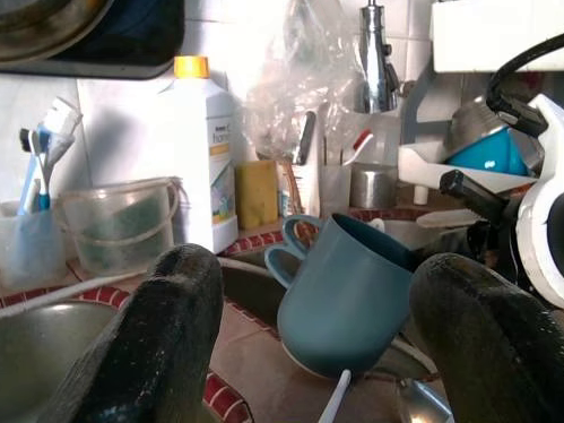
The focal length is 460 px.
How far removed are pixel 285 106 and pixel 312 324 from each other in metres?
0.372

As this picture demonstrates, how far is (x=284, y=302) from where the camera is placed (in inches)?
12.64

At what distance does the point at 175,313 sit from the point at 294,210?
0.609 m

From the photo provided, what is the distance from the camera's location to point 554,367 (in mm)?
61

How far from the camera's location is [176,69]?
1.721ft

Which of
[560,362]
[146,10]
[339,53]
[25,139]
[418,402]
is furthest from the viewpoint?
[339,53]

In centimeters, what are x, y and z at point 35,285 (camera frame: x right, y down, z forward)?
(-25.3, 7.6, 46.5)

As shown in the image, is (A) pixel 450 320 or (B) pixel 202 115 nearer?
(A) pixel 450 320

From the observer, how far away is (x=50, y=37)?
1.442 ft

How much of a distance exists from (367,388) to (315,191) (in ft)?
1.317

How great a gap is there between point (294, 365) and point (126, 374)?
295mm

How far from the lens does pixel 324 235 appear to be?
30.7cm

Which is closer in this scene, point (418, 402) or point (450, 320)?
point (450, 320)

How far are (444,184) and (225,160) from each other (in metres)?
0.344

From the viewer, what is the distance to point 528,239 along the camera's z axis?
0.206 metres

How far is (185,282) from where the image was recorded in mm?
81

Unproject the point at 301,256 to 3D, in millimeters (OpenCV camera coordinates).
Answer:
(14, 33, 330)

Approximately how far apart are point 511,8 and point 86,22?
1.676 feet

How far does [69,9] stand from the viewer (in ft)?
1.422

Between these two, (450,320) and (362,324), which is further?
(362,324)

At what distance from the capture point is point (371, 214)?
75.0cm

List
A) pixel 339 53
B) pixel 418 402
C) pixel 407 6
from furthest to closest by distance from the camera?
pixel 407 6, pixel 339 53, pixel 418 402

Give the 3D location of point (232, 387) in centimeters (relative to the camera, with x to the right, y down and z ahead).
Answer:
(-3.5, 12.3, 31.5)
